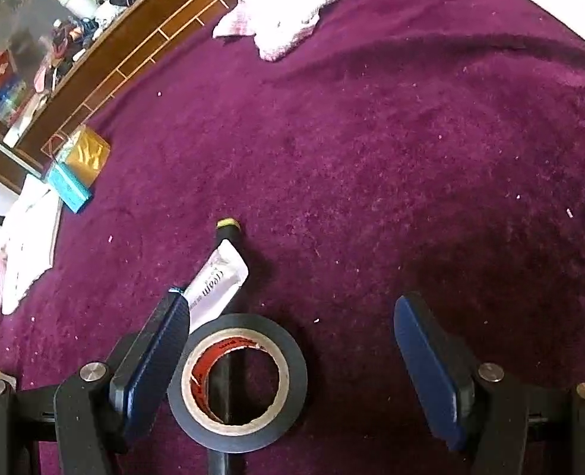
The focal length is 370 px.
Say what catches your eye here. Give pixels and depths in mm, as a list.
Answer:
- tape roll (237, 383): 163 mm
- tube (218, 279): 178 mm
- purple cloth (464, 161): 154 mm
- marker (227, 469): 134 mm

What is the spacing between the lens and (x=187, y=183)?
286mm

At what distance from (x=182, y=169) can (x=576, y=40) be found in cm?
30.6

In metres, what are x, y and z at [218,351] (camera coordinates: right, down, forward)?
(-0.032, 0.051, 0.154)

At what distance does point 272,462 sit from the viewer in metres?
0.137

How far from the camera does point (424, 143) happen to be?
17.1cm

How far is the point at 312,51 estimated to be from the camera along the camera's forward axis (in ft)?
0.890

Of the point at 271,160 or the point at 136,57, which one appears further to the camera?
the point at 136,57

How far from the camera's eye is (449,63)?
7.16 inches

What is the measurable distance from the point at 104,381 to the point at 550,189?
166 millimetres

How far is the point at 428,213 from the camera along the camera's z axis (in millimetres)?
153

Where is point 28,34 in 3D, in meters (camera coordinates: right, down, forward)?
(-1.043, -0.769, 0.985)

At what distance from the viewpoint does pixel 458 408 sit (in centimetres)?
6.8

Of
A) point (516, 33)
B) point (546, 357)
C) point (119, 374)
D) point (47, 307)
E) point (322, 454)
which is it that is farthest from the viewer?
point (47, 307)

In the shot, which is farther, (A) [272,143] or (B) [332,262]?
(A) [272,143]

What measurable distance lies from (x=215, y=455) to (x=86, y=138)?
450 millimetres

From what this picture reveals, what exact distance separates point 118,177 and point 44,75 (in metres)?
1.210

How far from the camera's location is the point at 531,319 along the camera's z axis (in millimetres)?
108
